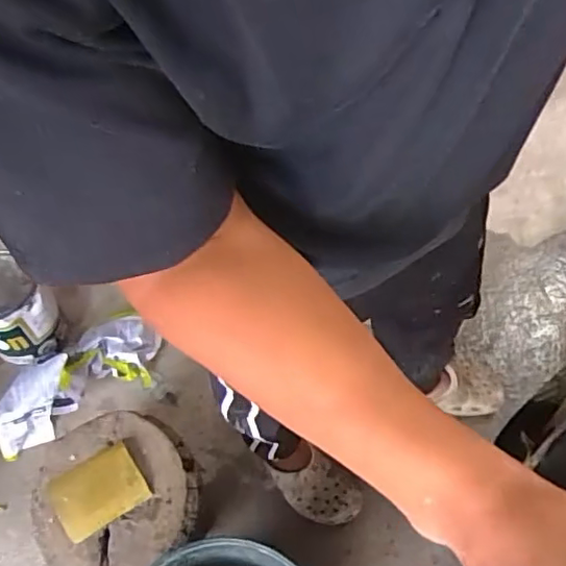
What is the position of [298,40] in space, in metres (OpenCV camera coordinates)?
(0.006, -0.088, 0.245)

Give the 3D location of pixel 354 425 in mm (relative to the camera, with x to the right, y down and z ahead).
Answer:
(35, 70, 295)

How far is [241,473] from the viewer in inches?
47.98

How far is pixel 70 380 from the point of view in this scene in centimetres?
123.8

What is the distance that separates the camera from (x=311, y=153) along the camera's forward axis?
1.086 ft

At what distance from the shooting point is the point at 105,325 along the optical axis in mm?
1309

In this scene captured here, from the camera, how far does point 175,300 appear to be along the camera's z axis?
1.068 ft

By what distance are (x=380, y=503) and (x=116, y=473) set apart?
1.698 ft

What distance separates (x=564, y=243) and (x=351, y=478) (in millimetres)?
777

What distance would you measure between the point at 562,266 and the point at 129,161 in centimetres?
136.4

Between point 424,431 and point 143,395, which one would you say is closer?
point 424,431

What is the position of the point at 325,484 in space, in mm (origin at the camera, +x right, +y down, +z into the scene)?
(79, 377, 1119)

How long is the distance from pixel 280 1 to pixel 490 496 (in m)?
0.214

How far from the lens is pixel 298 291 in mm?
331

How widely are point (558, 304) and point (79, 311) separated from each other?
3.432 ft

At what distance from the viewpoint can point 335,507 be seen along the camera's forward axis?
3.650 ft

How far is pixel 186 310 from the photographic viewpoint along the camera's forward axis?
1.060ft

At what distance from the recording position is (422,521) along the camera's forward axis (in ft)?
0.959

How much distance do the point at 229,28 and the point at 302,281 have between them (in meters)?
0.141
